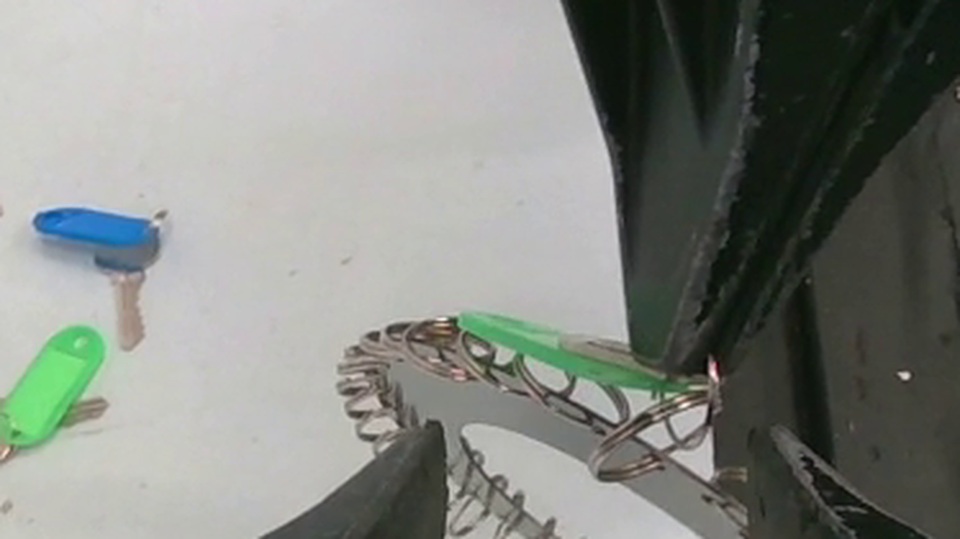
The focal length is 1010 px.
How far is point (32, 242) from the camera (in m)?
0.39
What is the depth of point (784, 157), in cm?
11.0
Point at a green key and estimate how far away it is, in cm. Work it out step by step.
Position in the image: (68, 360)
Endpoints: (9, 445), (91, 330)
Size in the image = √((91 − 9)² + (445 − 330)²) = 141 px
Real size ≈ 4.9 cm
Distance = focal length × real size ÷ size in the image = 1010 × 4.9 ÷ 141 = 35.1 cm
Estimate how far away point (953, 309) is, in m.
0.38
